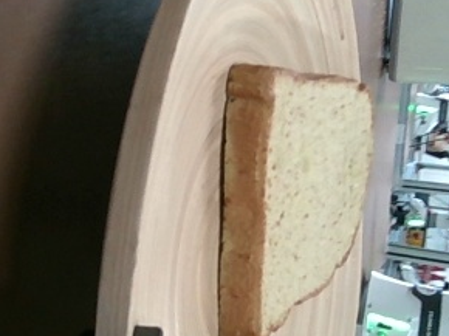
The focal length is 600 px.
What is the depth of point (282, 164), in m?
0.239
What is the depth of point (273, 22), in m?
0.254
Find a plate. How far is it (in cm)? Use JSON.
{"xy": [186, 169], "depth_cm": 20.7}
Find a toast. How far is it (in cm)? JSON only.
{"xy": [293, 197], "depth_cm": 25.2}
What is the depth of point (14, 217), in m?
0.157
